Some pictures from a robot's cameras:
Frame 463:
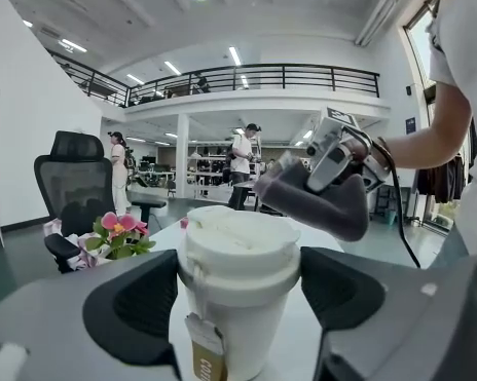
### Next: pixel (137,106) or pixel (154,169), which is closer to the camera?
pixel (137,106)

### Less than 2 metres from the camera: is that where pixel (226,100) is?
No.

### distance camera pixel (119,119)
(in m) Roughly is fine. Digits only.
4.0

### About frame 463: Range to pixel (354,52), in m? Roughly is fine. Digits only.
2.8

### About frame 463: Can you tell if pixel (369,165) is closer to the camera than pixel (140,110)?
Yes.

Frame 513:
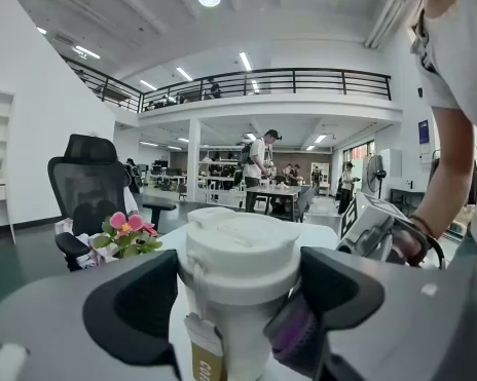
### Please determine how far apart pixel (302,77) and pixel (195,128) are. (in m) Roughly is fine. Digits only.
3.2

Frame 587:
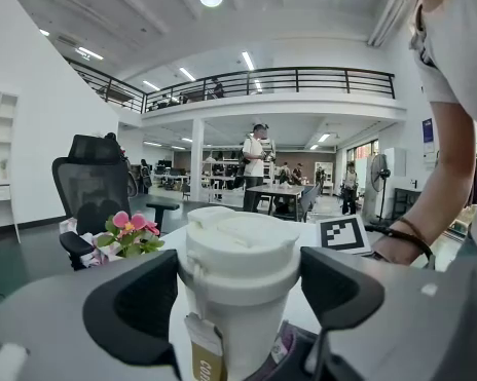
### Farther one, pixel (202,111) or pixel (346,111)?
pixel (202,111)

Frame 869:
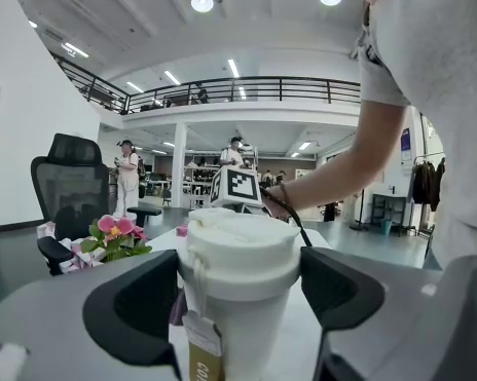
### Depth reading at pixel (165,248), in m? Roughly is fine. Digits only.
0.5

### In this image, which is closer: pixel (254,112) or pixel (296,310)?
pixel (296,310)

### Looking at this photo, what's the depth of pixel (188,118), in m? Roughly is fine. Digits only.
3.7

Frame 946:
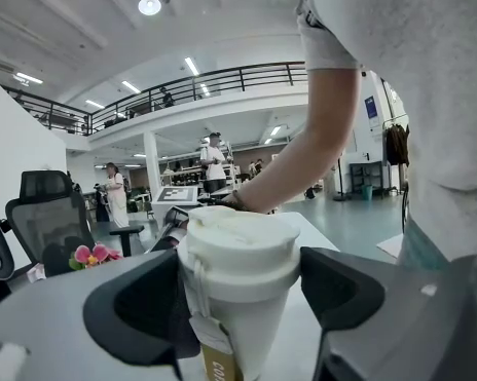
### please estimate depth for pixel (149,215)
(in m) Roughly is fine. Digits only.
4.5

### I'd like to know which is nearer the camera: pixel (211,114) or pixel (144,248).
pixel (144,248)

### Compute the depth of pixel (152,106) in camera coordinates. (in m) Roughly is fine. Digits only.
3.8

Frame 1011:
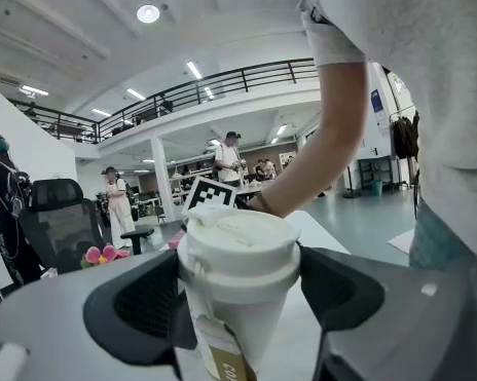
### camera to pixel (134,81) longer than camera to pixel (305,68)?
Yes.

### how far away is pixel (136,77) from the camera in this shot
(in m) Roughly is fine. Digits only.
4.6

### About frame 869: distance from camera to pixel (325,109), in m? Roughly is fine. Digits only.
3.1

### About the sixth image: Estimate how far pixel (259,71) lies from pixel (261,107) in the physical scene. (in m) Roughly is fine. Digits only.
1.2

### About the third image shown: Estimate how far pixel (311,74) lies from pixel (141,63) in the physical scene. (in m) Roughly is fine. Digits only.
6.7

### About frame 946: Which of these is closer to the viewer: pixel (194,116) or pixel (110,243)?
pixel (110,243)

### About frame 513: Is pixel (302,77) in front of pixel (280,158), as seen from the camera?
Yes.

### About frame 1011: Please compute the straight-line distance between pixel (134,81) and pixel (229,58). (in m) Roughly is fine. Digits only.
4.3

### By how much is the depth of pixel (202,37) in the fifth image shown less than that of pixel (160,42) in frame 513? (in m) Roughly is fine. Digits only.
0.6

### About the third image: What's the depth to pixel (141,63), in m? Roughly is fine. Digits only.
4.7

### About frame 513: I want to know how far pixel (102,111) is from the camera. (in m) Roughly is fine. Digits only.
2.3

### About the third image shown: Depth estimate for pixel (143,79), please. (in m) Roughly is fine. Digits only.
5.9

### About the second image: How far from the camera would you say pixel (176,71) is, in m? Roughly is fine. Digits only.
5.7

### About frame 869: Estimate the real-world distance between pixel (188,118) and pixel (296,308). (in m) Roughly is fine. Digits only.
4.3

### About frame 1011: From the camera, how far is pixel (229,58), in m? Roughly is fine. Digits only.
3.6

